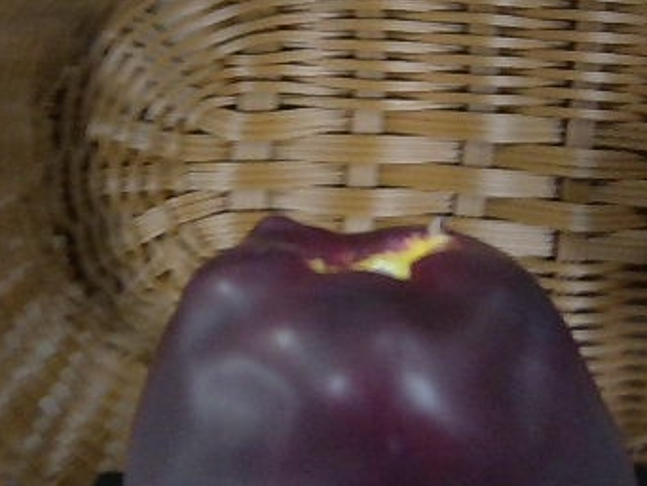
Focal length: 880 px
<question>Could you estimate how far the spot at x=327, y=397 is from the camera, in mm?</question>
<answer>128 millimetres</answer>
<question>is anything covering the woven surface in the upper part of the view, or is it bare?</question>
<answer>It's bare, with nothing lying on the weave there.</answer>
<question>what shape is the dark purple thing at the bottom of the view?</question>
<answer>It's rounded, with a bumpy top that dips in the middle.</answer>
<question>Which object, the spot at x=604, y=217 or the spot at x=562, y=386, has more distance to the camera?</question>
<answer>the spot at x=604, y=217</answer>
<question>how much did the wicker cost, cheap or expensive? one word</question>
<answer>Unknown</answer>
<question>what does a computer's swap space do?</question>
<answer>It holds memory pages on disk when RAM runs low.</answer>
<question>Tell me if the basket floor seen at x=319, y=107 is nearer to the camera than 500 millimetres. (yes/no)</question>
<answer>yes</answer>
